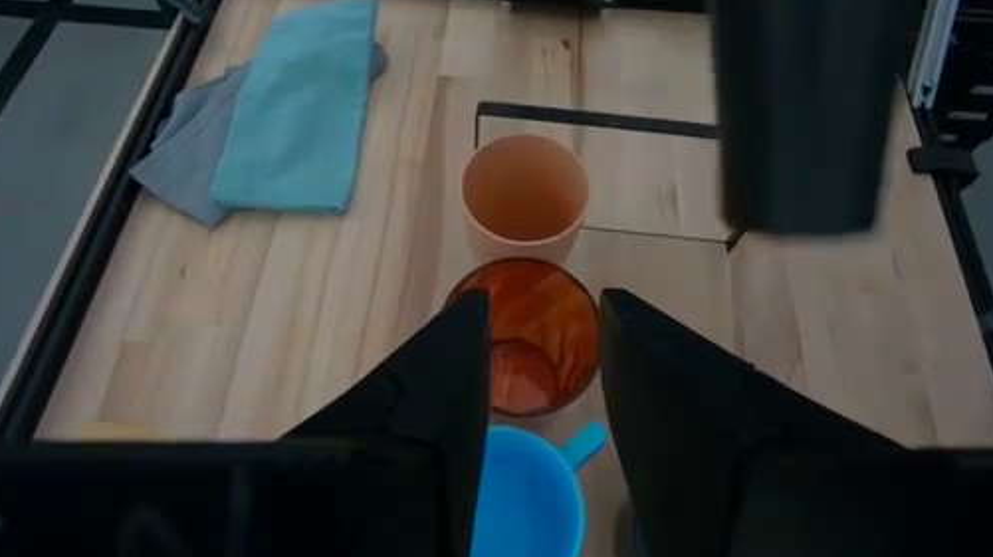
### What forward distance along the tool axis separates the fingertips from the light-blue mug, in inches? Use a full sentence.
The light-blue mug lies ahead of the gripper tips, along the gripper axis, by 7 inches.

